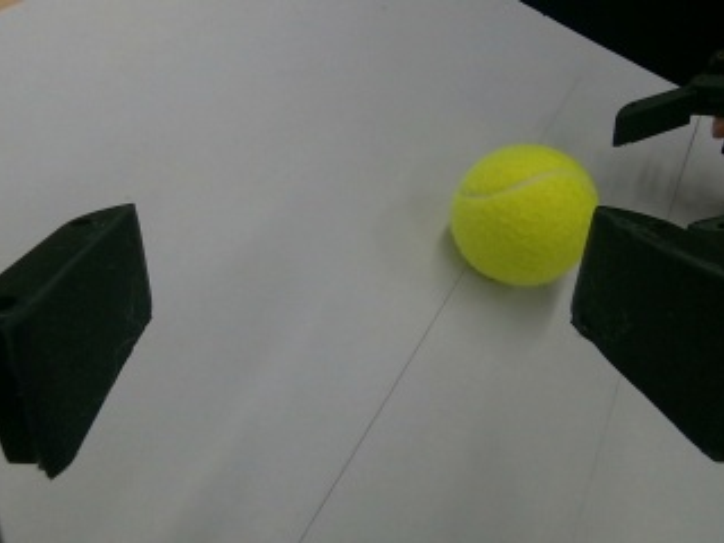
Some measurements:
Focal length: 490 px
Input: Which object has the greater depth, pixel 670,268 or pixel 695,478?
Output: pixel 695,478
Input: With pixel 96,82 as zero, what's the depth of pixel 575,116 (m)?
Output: 0.100
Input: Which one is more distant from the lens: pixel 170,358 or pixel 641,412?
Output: pixel 641,412
